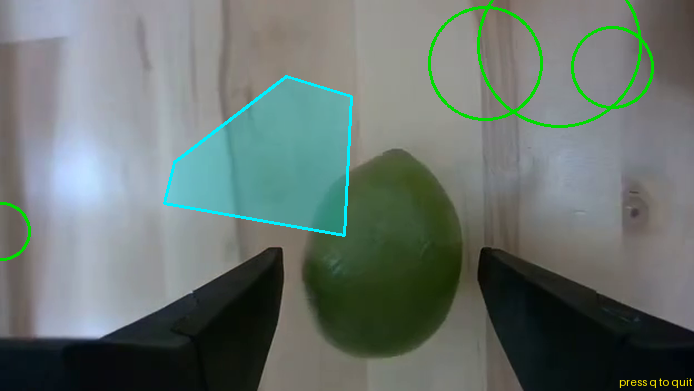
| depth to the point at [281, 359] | 5.6 inches |
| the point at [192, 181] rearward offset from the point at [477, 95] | 0.9 inches |
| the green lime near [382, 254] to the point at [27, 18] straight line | 7.7 inches |
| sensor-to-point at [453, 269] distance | 4.0 inches |
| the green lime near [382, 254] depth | 3.7 inches |
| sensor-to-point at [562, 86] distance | 4.7 inches |
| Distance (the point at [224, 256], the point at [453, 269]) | 3.6 inches |
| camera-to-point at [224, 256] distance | 5.8 inches |
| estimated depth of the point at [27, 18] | 6.5 inches |
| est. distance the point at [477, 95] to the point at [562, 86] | 1.1 inches |
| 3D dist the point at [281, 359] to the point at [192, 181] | 3.2 inches |
